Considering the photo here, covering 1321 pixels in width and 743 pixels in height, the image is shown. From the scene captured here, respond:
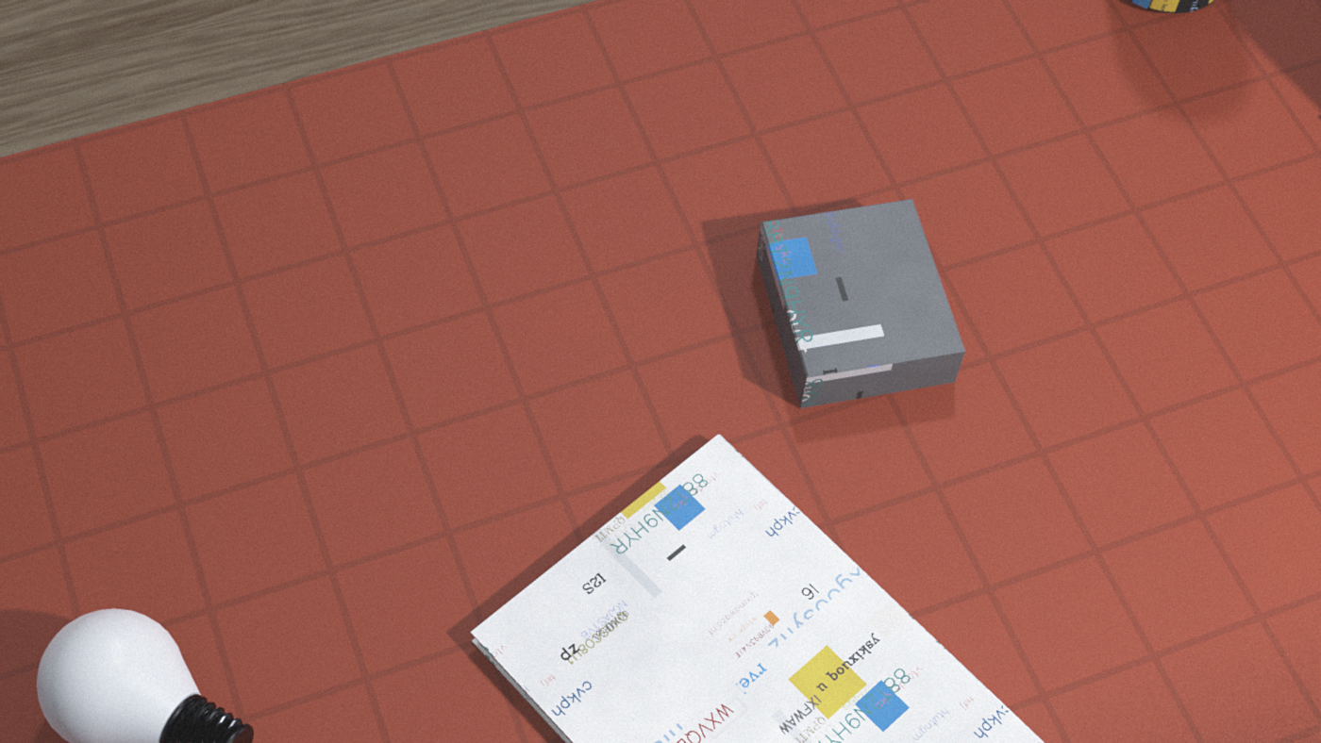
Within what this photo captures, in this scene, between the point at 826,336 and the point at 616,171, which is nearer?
the point at 826,336

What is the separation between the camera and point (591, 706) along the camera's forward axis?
2.491ft

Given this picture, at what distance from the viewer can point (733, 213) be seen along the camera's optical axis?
2.949 ft

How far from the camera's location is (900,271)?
852mm

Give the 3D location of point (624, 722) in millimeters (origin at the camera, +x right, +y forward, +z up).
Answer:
(-14, 756, -139)

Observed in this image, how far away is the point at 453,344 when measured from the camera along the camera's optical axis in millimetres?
855

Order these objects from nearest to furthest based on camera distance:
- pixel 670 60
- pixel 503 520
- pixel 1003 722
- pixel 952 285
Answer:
pixel 1003 722 < pixel 503 520 < pixel 952 285 < pixel 670 60

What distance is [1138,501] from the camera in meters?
0.828

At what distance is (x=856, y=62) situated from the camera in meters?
0.949

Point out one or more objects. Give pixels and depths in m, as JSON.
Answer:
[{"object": "bulb", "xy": [126, 685], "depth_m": 0.714}]

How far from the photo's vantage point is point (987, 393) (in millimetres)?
853

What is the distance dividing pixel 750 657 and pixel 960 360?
16.7 centimetres

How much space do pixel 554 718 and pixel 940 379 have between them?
0.233 m

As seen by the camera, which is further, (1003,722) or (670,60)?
(670,60)

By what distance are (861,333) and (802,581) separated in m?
0.116

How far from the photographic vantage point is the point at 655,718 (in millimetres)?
758

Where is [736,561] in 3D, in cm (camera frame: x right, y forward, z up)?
(3.2, 79.5, -7.9)

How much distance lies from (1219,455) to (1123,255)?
11.0cm
